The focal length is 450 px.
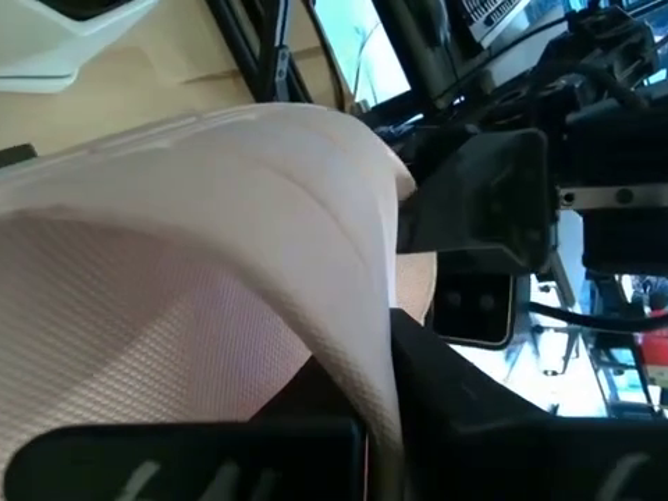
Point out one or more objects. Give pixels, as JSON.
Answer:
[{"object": "textured footbed", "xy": [91, 320]}]

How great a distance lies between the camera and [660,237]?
187 mm

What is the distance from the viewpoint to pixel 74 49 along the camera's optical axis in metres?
0.29

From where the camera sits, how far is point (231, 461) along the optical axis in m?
0.04

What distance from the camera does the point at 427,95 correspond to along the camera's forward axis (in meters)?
0.74

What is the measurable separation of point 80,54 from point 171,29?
0.574ft

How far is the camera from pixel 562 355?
345.5cm

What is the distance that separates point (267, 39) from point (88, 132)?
0.21 meters

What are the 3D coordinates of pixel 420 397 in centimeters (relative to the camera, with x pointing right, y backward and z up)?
(1.3, -6.8, -2.2)

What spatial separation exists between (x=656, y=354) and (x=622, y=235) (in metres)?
2.46

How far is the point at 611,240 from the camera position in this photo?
199mm

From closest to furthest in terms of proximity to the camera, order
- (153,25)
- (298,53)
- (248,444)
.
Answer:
(248,444)
(153,25)
(298,53)

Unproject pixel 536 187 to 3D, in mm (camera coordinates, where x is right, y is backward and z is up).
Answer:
(84, -185, 26)

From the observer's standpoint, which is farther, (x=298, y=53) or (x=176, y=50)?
(x=298, y=53)

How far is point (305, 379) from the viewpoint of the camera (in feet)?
0.23

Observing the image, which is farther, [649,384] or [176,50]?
[649,384]

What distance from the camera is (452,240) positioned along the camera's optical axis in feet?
0.62
